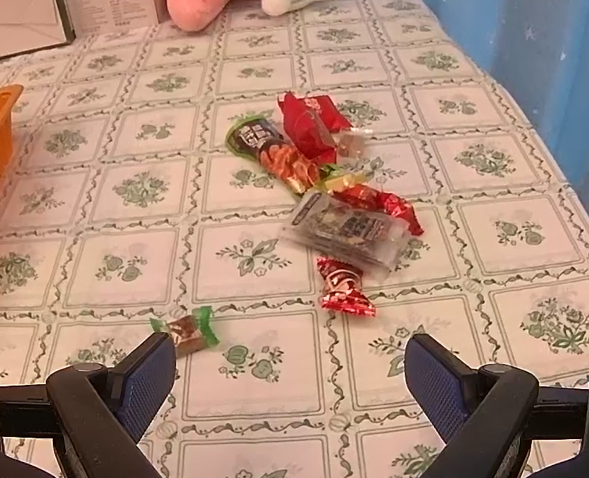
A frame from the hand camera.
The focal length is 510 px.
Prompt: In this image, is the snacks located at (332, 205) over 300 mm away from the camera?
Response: Yes

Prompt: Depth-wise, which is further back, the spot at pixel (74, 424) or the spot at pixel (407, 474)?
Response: The spot at pixel (407, 474)

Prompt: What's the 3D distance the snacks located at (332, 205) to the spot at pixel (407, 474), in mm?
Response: 199 mm

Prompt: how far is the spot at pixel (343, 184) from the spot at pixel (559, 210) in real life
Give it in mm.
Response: 179 mm

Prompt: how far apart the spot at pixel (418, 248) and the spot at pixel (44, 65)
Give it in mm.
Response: 568 mm

